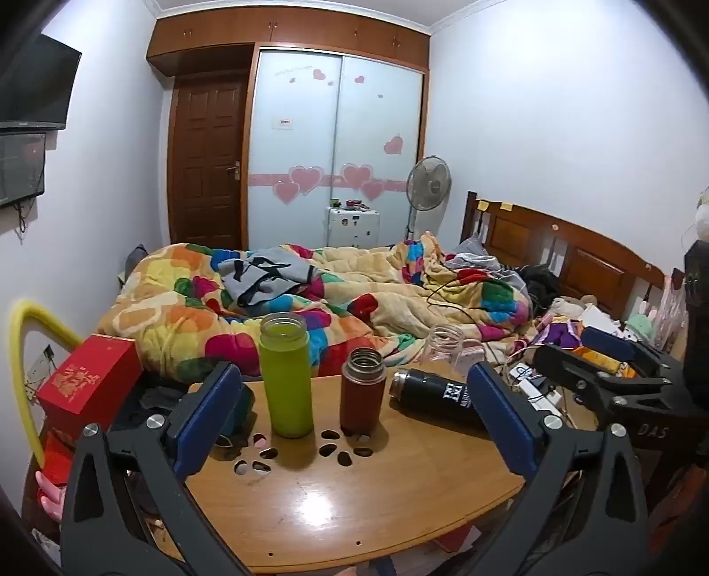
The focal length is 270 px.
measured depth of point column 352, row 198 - 2.29m.
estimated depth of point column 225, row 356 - 0.57m.
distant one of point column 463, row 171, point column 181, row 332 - Point column 463, row 171.
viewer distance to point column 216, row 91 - 1.96m.
